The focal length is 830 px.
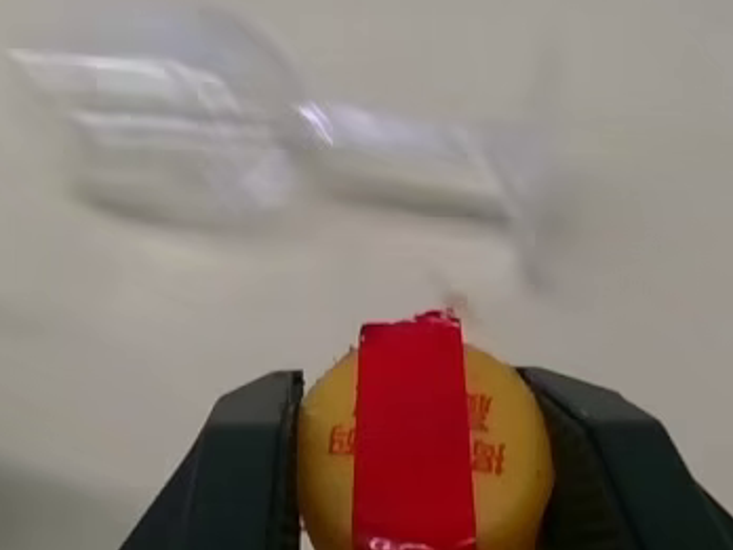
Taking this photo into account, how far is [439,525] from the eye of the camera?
0.073 m

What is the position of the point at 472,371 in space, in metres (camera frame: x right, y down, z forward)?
(0.011, 0.010, 0.086)

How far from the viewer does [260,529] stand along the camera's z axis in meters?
0.065

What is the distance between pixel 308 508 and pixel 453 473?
0.048 ft

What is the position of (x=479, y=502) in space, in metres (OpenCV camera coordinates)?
(0.010, 0.021, 0.074)

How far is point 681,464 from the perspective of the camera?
73mm

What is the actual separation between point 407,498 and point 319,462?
10 mm

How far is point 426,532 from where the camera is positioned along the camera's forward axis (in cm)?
7.2

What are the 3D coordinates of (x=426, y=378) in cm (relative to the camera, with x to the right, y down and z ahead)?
(0.6, 1.1, 8.5)

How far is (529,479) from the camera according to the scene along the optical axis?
0.256 feet

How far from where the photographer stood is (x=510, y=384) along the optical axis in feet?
0.283

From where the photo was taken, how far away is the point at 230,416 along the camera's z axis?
0.080m

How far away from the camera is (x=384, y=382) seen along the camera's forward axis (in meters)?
0.085

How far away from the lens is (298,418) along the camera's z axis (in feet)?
0.281
